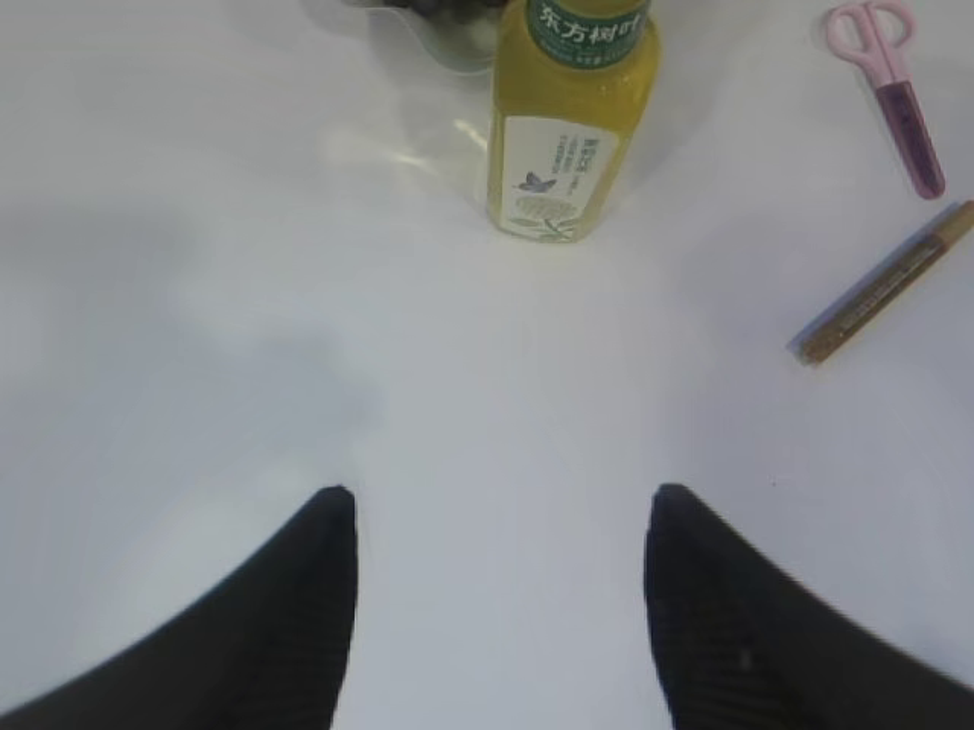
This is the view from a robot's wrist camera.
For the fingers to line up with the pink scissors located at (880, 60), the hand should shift 8.6 inches right.
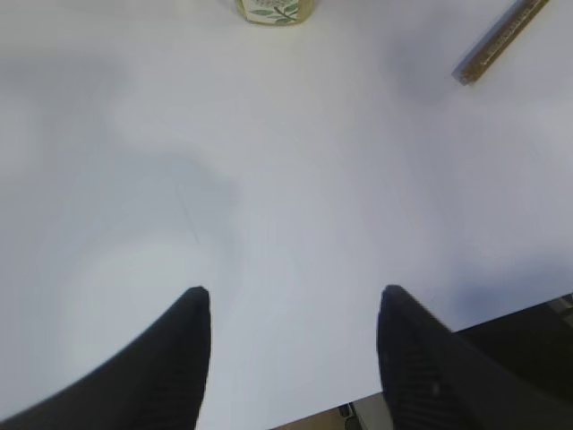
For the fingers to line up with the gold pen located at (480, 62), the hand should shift 5.6 inches right.
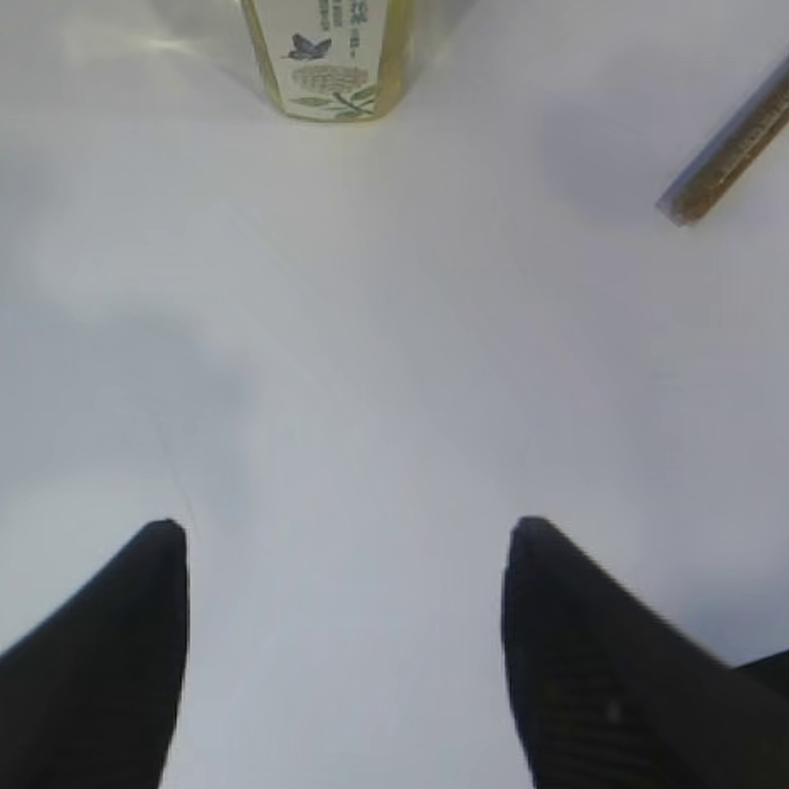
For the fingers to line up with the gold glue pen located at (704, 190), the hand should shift 5.9 inches right.
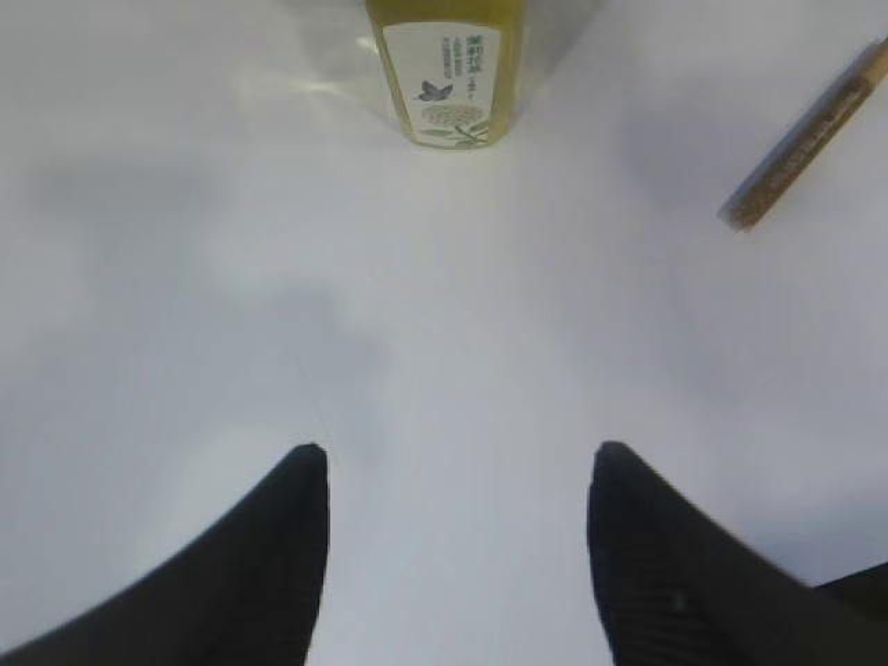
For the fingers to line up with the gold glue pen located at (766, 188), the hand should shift 6.3 inches right.
